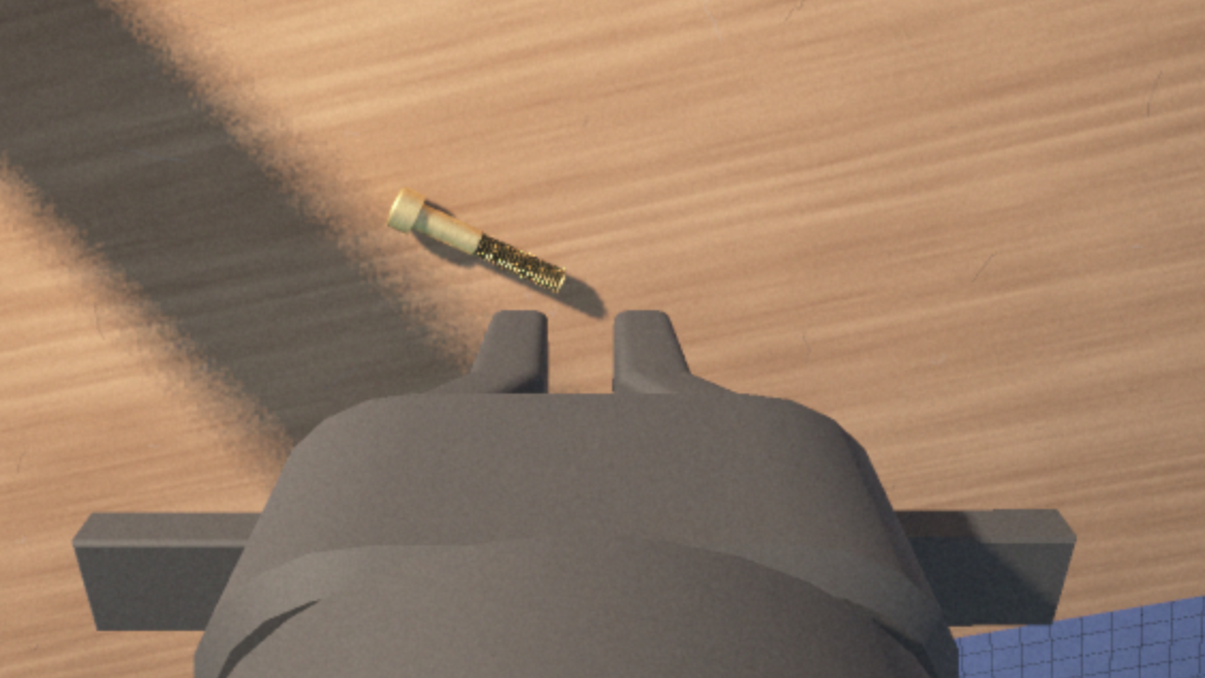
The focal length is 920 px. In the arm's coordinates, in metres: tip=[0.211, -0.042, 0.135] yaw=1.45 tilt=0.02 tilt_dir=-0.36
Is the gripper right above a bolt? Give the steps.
Bolt: at (469, 240)
Where the gripper would land: (583, 155)
Error right in the image ≈ -0.033 m
Error up in the image ≈ -0.022 m
Image right, in the arm's axes = (cos(yaw), sin(yaw)) = (cos(1.45), sin(1.45)) = (0.121, 0.993)
Image up, in the arm's axes = (-sin(yaw), cos(yaw)) = (-0.993, 0.121)
Move = error right × image right + error up × image up = -0.033 × (0.121, 0.993) + (-0.022) × (-0.993, 0.121) = (0.018, -0.035) m
Target = tip + move = (0.211, -0.042) + (0.018, -0.035) = (0.229, -0.077) m
Length of the move = √(0.018² + (-0.035)²) = 0.039 m
Lined up (within 0.02 m)? 0.039 ≥ 0.02, so no
